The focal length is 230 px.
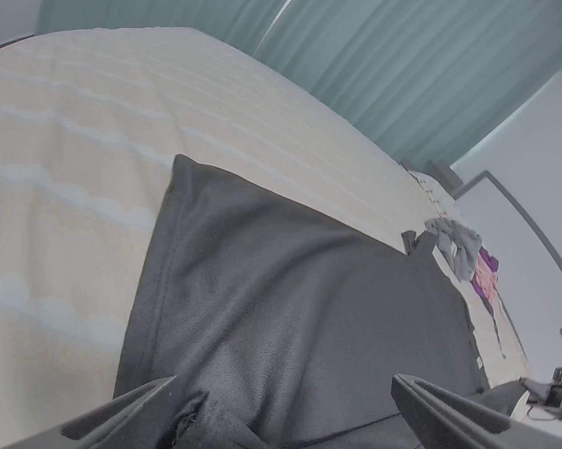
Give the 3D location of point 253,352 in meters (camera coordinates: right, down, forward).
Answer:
(-0.017, 0.074, 0.121)

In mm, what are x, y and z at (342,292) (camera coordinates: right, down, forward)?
(59, 63, 207)

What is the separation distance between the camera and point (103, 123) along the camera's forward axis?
0.188 m

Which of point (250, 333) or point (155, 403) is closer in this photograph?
point (155, 403)

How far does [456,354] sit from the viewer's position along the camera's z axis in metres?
0.277

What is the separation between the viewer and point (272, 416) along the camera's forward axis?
0.097 m

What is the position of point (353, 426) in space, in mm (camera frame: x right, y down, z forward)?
(50, 135, 115)

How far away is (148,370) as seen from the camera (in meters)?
0.087

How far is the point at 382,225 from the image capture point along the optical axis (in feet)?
1.357

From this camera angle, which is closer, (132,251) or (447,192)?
(132,251)

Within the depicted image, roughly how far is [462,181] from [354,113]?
1038 mm

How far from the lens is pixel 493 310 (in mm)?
708

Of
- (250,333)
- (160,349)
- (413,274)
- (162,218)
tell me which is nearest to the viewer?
(160,349)

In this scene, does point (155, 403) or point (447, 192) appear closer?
point (155, 403)

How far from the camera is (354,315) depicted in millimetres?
195

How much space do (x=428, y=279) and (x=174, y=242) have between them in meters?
0.431

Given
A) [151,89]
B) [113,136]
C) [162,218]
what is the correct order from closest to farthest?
[162,218] < [113,136] < [151,89]

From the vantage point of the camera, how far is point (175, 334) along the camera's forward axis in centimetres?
10.6

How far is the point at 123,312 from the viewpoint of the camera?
10.2 cm

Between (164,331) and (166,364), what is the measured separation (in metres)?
0.017

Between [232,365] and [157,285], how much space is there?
0.062m

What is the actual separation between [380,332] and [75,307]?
243mm

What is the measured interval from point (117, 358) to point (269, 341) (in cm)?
8.7
